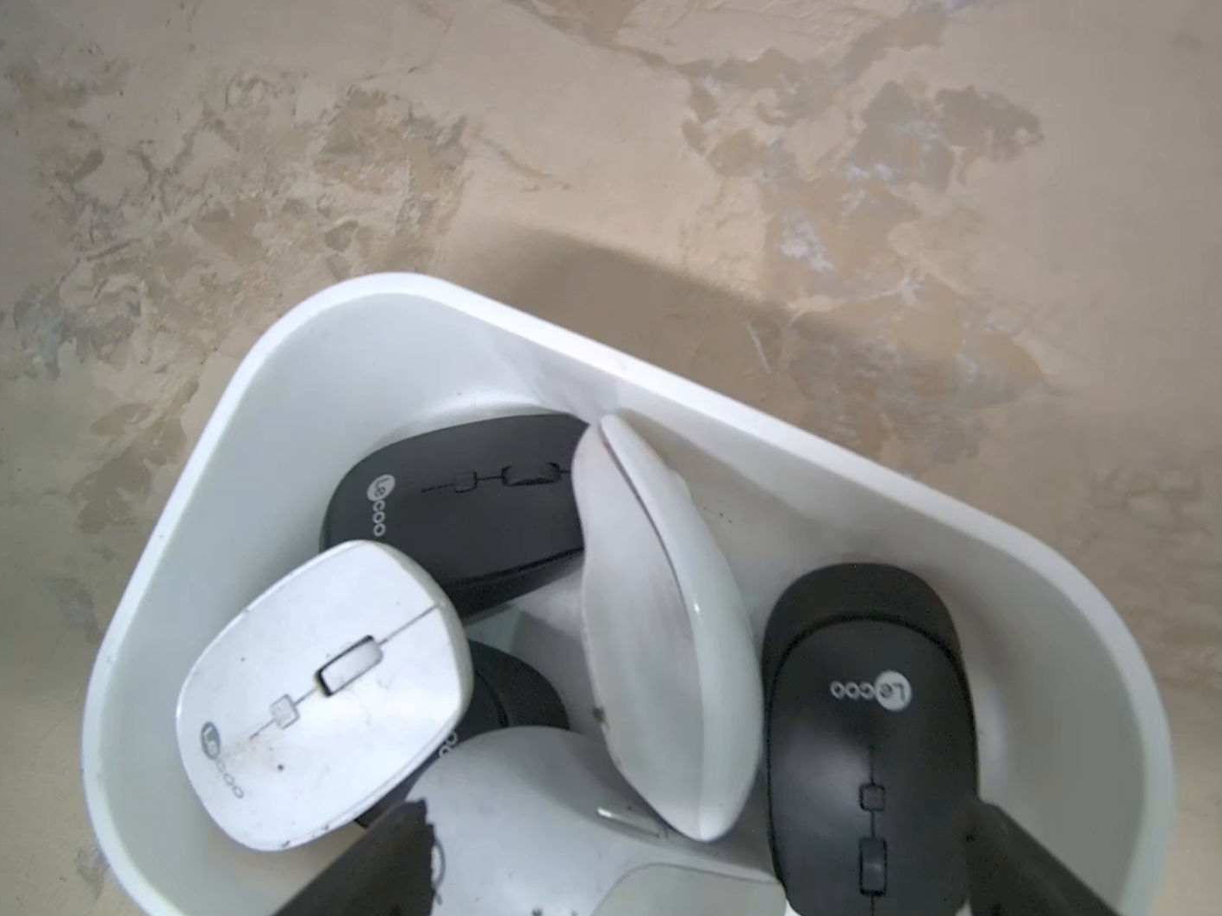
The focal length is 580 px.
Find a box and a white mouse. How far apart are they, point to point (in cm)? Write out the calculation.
Box: pixel (171, 538), depth ≈ 16.7 cm
White mouse: pixel (323, 707), depth ≈ 15.1 cm
Difference in the image plane ≈ 6.7 cm
Depth difference = 16.7 - 15.1 = 1.6 cm
Straight-line distance = √(difference in the image plane² + depth difference²) = √(6.7² + 1.6²) = 6.9 cm
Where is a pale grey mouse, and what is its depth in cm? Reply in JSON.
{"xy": [593, 894], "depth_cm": 14.1}
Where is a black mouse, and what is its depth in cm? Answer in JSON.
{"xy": [869, 751], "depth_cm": 15.8}
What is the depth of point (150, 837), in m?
0.156
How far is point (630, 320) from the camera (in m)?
0.220
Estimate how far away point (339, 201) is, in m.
0.248
